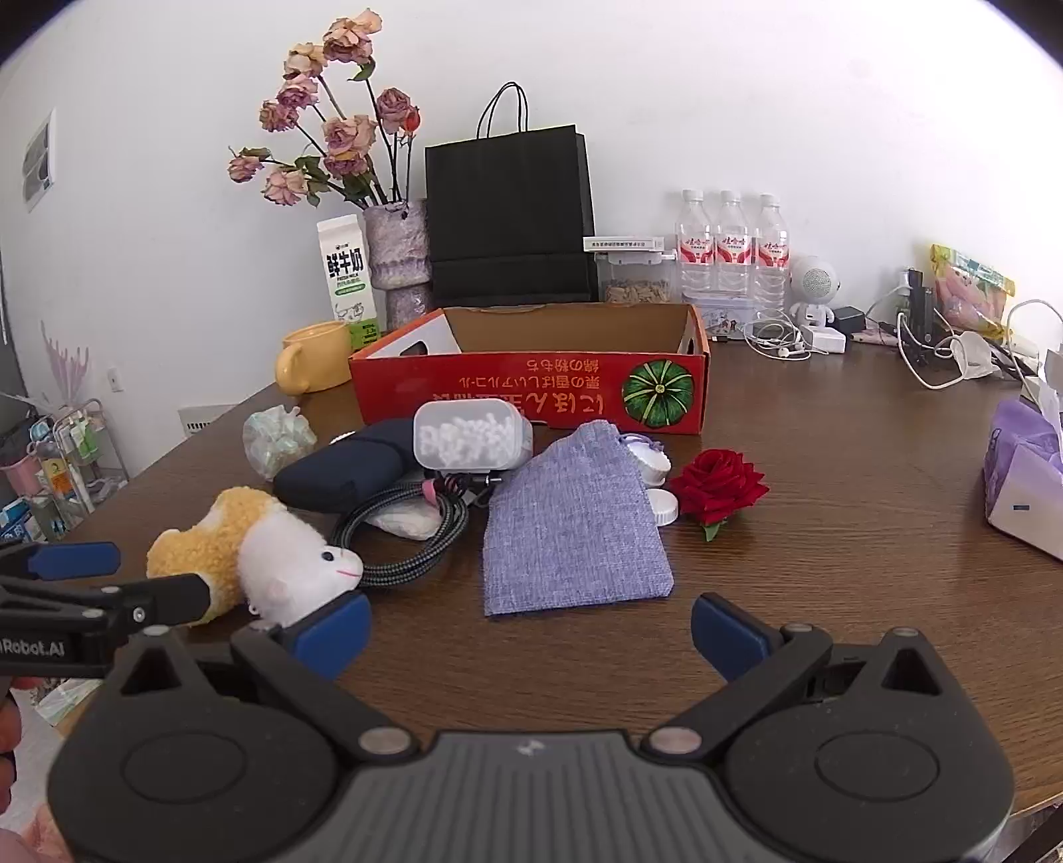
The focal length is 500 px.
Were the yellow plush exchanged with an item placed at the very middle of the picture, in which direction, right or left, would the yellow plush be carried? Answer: right
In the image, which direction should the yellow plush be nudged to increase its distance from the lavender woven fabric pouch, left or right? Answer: left
